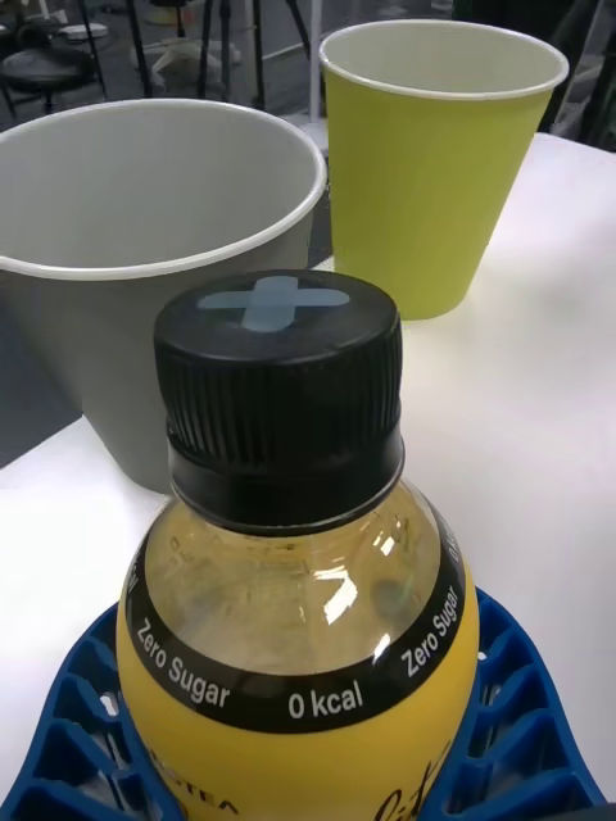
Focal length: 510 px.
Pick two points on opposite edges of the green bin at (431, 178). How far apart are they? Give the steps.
Real size ≈ 18.2 cm
Edge pixels: (328, 114), (507, 198)
Apparent size = √((507 - 328)² + (198 - 114)²) = 198 px
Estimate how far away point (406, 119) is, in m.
0.382
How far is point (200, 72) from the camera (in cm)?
264.2
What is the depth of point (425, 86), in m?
0.520
